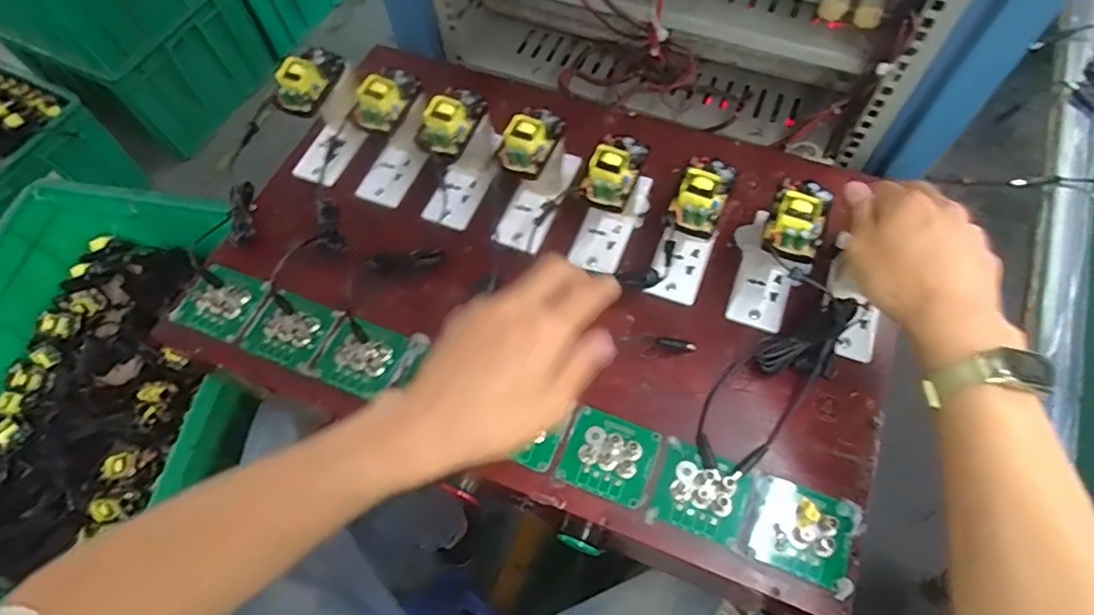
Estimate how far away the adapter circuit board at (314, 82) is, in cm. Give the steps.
Opposite edges: (274, 72), (344, 71)
Actual size ≈ 6.4 cm
Apparent size = √((344 − 274)² + (72 − 71)²) = 70 px
Focal length ≈ 600 px
Distance = focal length × actual size ÷ apparent size = 600 × 6.4 ÷ 70 = 54.9 cm
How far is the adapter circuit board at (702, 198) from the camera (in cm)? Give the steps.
Opposite edges: (716, 158), (686, 233)
Actual size ≈ 6.4 cm
Apparent size = √((716 − 686)² + (233 − 158)²) = 81 px
Distance = focal length × actual size ÷ apparent size = 600 × 6.4 ÷ 81 = 47.4 cm
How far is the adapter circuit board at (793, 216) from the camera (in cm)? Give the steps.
Opposite edges: (809, 179), (786, 259)
Actual size ≈ 6.2 cm
Apparent size = √((809 − 786)² + (259 − 179)²) = 83 px
Distance = focal length × actual size ÷ apparent size = 600 × 6.2 ÷ 83 = 44.8 cm
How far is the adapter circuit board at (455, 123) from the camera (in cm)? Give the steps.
Opposite edges: (468, 89), (430, 153)
Actual size ≈ 6.3 cm
Apparent size = √((468 − 430)² + (153 − 89)²) = 74 px
Distance = focal length × actual size ÷ apparent size = 600 × 6.3 ÷ 74 = 51.1 cm
